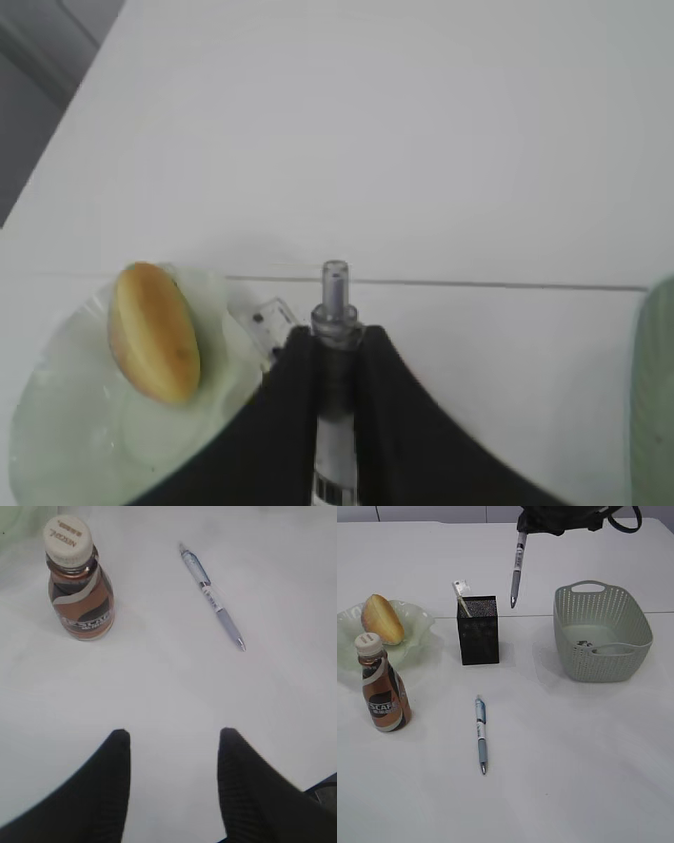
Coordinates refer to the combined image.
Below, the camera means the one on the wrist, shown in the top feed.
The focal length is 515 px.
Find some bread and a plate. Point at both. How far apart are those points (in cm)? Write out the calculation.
Bread: pixel (153, 332), depth ≈ 40.6 cm
Plate: pixel (63, 444), depth ≈ 43.1 cm
Difference across the image ≈ 12.8 cm
Depth difference = 43.1 - 40.6 = 2.5 cm
Distance = sqrt(difference across the image^2 + depth difference^2) = sqrt(12.8^2 + 2.5^2) = 13.0 cm
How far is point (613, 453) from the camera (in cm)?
30.7
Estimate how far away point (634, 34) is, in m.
0.452
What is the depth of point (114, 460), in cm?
43.4
